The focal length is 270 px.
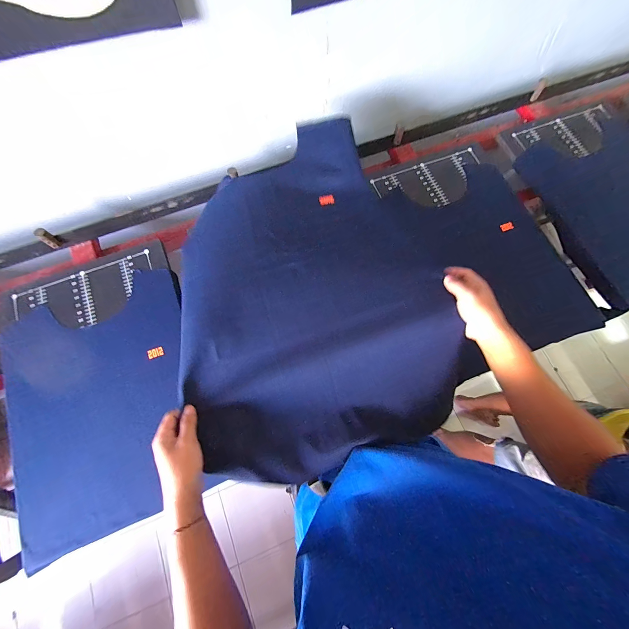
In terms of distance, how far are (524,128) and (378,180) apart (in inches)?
20.56

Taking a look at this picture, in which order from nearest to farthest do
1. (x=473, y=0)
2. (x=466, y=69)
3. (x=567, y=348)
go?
1. (x=473, y=0)
2. (x=466, y=69)
3. (x=567, y=348)

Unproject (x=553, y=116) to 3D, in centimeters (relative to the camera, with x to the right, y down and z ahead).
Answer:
(81.4, -67.4, 92.9)

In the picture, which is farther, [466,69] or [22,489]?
[466,69]

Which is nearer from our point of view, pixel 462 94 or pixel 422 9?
pixel 422 9

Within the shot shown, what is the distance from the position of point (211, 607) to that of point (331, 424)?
254mm

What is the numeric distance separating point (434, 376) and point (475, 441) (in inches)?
28.77

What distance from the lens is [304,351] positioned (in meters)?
0.47

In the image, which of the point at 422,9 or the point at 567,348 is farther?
the point at 567,348

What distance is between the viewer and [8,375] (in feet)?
2.05

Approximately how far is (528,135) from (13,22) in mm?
1210

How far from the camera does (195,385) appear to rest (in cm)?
43.9

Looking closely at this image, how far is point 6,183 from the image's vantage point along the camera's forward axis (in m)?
1.27

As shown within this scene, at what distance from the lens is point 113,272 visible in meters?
0.68

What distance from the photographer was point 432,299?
0.53m

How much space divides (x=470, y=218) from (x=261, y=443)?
0.83 metres

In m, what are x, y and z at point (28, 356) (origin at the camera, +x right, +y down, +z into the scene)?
(-0.658, 0.096, 0.628)

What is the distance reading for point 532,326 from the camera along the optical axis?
829 millimetres

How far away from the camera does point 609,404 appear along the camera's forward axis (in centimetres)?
153.9

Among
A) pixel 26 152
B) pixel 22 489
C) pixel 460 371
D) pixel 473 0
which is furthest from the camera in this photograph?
pixel 26 152

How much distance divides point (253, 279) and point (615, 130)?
1185mm

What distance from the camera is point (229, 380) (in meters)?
0.44

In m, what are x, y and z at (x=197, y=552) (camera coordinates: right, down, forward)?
(-0.146, 0.299, 0.342)
